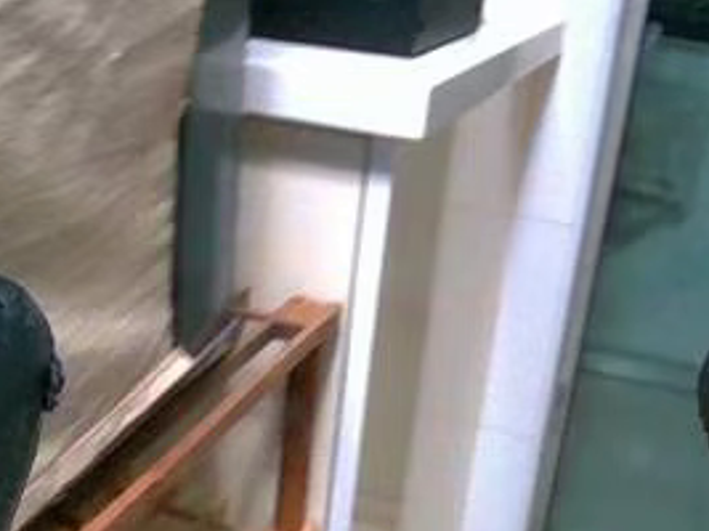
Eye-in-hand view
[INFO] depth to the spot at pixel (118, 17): 408 millimeters
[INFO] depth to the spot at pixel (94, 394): 450 millimeters
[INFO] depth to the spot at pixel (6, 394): 90 millimeters
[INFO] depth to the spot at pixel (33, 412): 98 millimeters
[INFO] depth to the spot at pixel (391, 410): 810 millimeters
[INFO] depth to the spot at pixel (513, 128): 1006 millimeters
